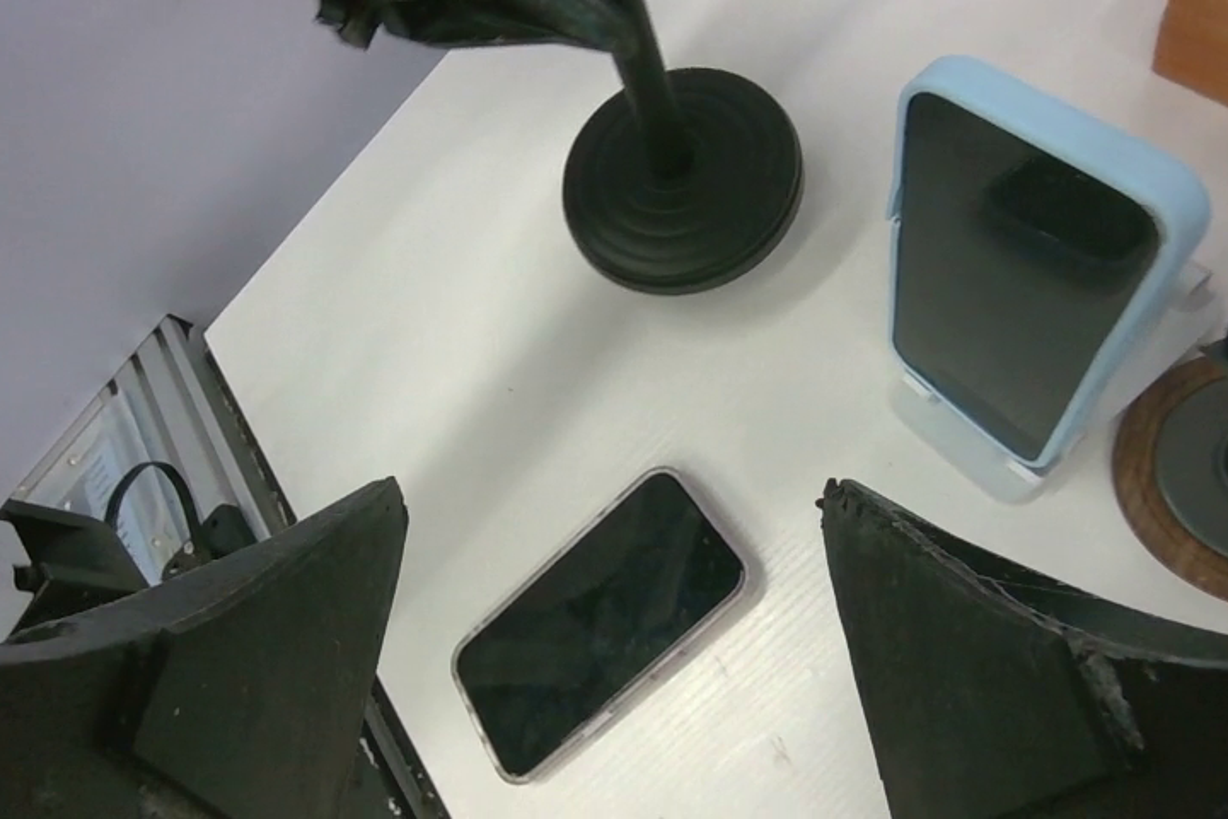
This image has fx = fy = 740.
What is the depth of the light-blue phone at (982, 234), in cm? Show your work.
True size ≈ 7.5 cm
Edges: (896, 176), (1134, 338)
Apparent size = sqrt((1134 - 896)^2 + (338 - 176)^2) = 288 px
Distance from the camera = focal length * true size / apparent size = 740 * 7.5 / 288 = 19.3 cm
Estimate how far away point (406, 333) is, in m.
0.47
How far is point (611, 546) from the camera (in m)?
0.34
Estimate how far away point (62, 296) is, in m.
0.55
